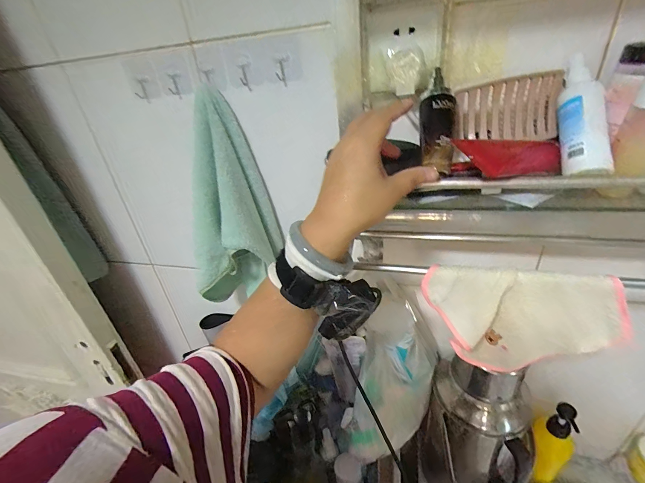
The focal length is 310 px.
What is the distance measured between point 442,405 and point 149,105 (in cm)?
72.4

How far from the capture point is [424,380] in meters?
0.512

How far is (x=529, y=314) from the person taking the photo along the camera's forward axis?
39.3 centimetres

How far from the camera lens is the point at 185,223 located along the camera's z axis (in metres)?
0.769

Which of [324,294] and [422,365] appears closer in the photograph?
[324,294]

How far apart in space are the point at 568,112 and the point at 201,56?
0.452 meters

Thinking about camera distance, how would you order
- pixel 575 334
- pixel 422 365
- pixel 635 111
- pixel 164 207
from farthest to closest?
pixel 164 207
pixel 422 365
pixel 575 334
pixel 635 111

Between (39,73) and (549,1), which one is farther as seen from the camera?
(39,73)

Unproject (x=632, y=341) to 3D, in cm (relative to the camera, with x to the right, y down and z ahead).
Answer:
(54.4, 17.5, 53.5)

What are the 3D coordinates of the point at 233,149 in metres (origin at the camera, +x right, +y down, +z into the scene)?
(-0.132, -0.137, 0.452)

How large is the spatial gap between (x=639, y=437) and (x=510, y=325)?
473mm

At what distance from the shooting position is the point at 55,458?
0.616 feet

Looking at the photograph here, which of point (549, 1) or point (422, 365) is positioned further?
point (422, 365)

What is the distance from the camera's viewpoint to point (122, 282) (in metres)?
0.735

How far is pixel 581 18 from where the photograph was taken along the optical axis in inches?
12.85

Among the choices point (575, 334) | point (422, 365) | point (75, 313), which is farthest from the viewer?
point (75, 313)

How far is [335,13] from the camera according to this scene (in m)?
0.374

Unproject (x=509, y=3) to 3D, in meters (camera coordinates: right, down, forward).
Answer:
(0.203, -0.259, 0.331)

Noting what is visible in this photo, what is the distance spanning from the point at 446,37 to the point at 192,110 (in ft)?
1.270

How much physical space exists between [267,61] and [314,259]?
29.4 centimetres

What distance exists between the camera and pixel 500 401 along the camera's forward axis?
46.5cm

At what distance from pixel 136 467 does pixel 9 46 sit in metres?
0.644

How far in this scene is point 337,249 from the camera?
28.9 centimetres
